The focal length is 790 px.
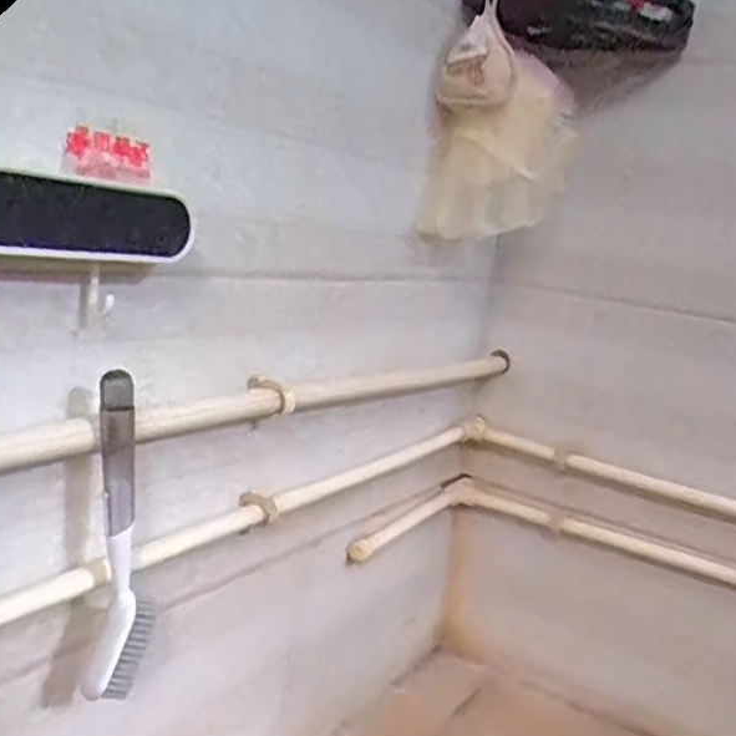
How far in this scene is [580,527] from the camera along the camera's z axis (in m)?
1.108

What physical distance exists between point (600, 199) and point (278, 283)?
1.652 ft

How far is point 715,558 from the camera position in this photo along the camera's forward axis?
3.323 feet

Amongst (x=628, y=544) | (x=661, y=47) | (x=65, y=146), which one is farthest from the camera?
(x=628, y=544)

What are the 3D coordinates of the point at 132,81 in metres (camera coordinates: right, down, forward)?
(-0.165, -0.201, 0.563)

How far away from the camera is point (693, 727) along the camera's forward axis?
108.1 centimetres

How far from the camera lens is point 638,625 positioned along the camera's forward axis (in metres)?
1.128

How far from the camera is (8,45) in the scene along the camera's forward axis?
49.5 cm

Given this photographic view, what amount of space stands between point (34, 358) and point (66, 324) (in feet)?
0.106

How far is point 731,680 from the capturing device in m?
1.042

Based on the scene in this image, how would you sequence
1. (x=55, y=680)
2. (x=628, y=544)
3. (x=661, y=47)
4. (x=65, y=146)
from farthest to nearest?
1. (x=628, y=544)
2. (x=661, y=47)
3. (x=55, y=680)
4. (x=65, y=146)

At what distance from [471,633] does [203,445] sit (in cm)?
71.9

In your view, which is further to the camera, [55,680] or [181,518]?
[181,518]

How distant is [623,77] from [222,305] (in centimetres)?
55.7

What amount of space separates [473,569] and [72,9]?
0.959 m

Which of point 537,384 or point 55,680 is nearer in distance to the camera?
point 55,680

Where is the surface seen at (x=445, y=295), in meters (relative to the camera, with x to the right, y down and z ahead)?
(0.103, -0.096, 1.051)

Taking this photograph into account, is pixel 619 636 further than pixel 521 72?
Yes

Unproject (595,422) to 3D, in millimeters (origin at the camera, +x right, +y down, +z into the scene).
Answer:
(342, 82, 1172)

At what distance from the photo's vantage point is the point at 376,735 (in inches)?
43.94

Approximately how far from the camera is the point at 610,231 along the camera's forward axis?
3.670ft

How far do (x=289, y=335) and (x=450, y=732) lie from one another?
0.600 m

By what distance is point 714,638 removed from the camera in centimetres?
105.5
